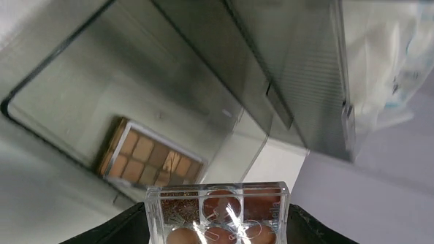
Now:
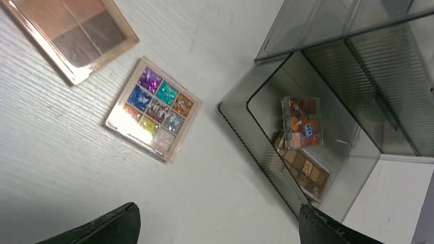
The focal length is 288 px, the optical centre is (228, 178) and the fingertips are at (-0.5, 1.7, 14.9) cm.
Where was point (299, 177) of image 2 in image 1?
[158, 179]
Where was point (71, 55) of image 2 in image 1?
out of view
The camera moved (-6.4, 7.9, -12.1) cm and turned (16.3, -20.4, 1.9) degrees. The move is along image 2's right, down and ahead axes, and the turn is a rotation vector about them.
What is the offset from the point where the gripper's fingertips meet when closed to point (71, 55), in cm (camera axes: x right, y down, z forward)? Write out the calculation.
In image 1: out of view, so can't triangulate
Estimated depth ≈ 21.5 cm
Right of the camera ≈ -11.9 cm
Down from the camera ≈ -9.3 cm
From the fingertips = (right, down, depth) - fingertips = (-11.9, -9.3, 21.5) - (-0.5, 1.7, 14.9) = (-11.4, -11.0, 6.6) cm
Would the fingertips close on that exact spot? no
